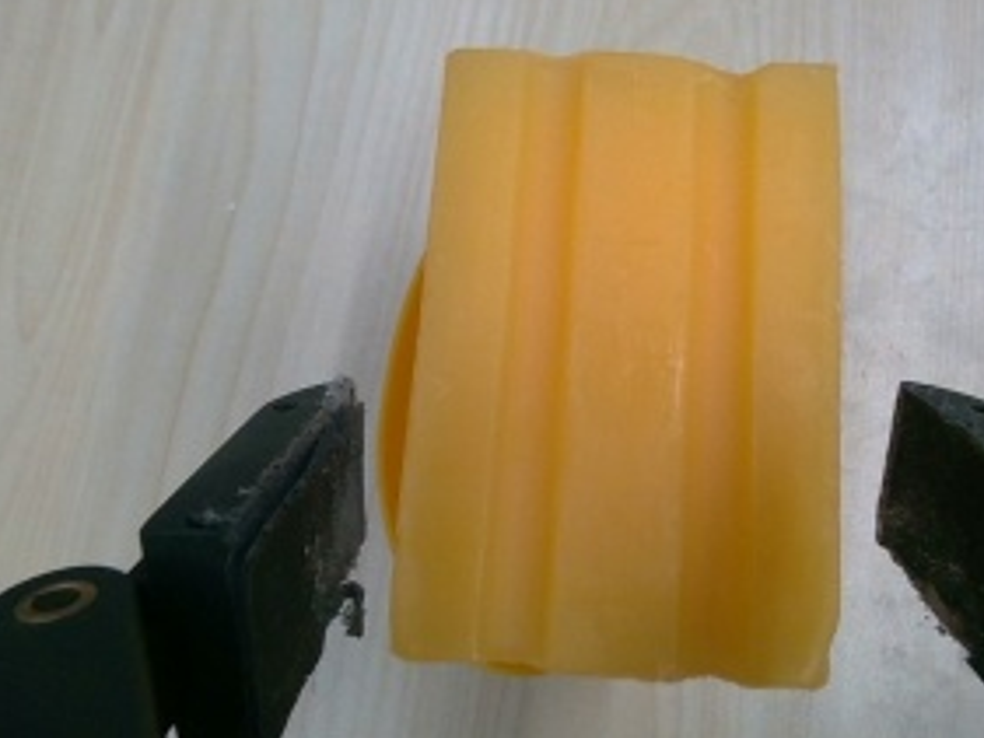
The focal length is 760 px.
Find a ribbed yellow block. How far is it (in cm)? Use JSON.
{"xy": [611, 421], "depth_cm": 12.1}
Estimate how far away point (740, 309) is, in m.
0.125
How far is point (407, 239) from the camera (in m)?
0.220
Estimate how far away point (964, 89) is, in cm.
22.2
